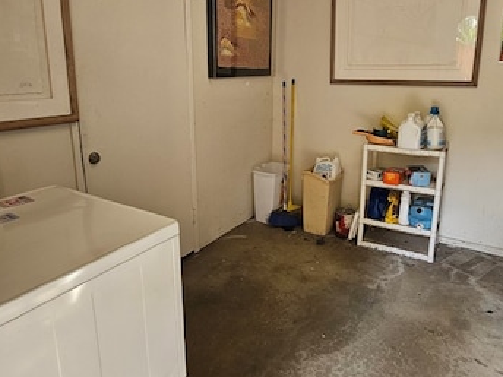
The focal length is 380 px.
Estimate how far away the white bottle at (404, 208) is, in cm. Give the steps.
Opposite edges: (406, 190), (402, 225)
Actual span ≈ 26.9 cm
Span in the image = √((406 - 402)² + (225 - 190)²) = 35 px
Depth = focal length · actual span / span in the image = 380 · 26.9 / 35 = 292.1 cm
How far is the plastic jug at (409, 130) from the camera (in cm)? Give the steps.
Opposite edges: (413, 111), (409, 149)
Actual span ≈ 27.8 cm
Span in the image = √((413 - 409)² + (149 - 111)²) = 38 px
Depth = focal length · actual span / span in the image = 380 · 27.8 / 38 = 278.0 cm
